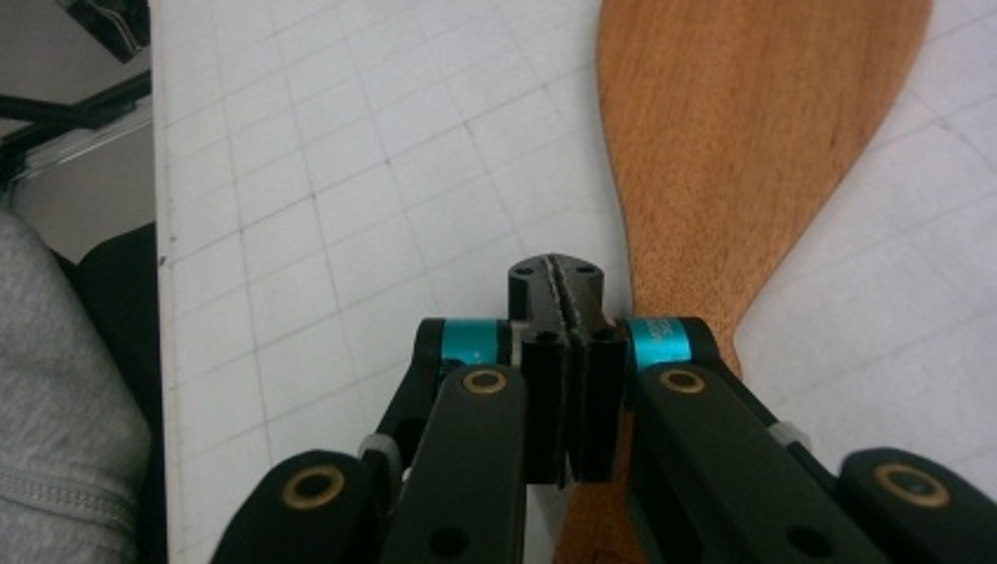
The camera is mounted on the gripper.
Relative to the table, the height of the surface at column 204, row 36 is 0.0 cm.
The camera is 10.6 cm above the table.
